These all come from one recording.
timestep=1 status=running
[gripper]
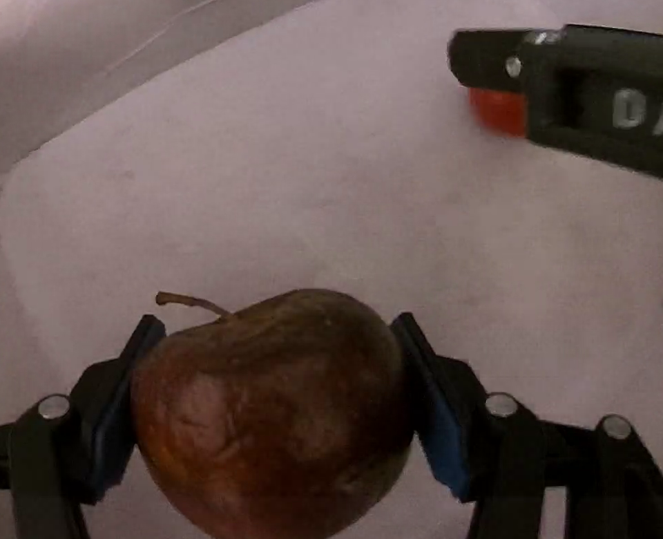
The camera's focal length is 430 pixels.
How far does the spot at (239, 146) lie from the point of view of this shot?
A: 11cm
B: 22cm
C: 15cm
C
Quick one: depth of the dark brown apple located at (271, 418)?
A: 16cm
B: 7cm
B
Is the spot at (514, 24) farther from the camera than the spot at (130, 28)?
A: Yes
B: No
A
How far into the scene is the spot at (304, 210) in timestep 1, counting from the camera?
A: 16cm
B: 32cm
A
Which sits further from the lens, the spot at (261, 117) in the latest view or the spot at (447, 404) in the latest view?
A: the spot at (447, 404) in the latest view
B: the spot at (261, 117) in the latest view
B
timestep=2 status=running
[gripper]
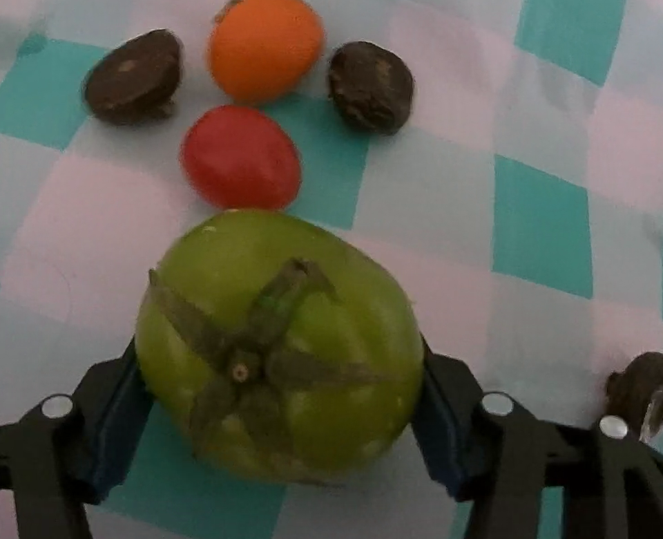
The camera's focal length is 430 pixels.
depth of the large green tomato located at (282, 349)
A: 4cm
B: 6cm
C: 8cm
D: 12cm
C
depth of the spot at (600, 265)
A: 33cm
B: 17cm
B
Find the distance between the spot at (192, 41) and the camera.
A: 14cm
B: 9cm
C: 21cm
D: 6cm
A
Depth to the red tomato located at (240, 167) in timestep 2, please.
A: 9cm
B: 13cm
B
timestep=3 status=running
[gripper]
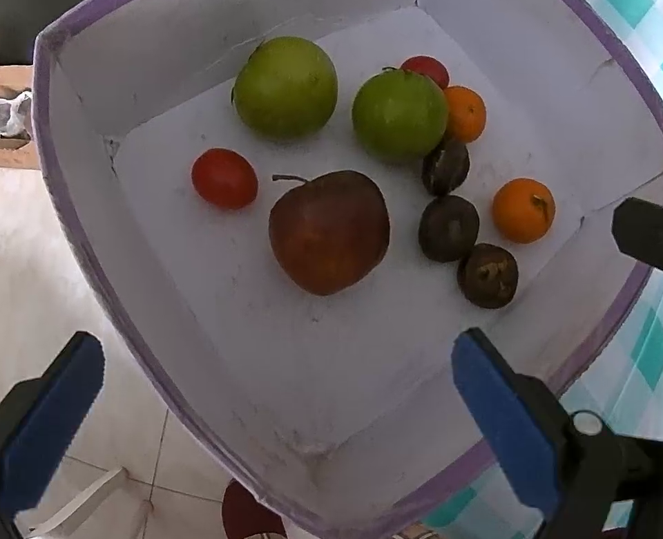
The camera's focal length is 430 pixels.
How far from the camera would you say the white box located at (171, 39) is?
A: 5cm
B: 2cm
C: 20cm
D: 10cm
C
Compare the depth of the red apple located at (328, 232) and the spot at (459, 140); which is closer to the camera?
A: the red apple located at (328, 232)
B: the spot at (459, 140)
A
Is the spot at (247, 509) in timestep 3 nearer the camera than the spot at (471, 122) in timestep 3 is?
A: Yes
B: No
B
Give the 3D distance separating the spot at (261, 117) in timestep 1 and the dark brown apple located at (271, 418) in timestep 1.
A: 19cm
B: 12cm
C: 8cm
B
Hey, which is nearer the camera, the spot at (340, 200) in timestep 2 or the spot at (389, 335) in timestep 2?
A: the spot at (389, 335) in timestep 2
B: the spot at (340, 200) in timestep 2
A
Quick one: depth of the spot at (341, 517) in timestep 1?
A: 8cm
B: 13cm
A
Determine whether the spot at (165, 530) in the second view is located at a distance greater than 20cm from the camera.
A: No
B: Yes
A
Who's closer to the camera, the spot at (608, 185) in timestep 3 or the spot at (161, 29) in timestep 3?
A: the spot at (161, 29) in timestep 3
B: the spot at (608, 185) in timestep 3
A
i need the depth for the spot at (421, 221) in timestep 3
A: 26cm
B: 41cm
A
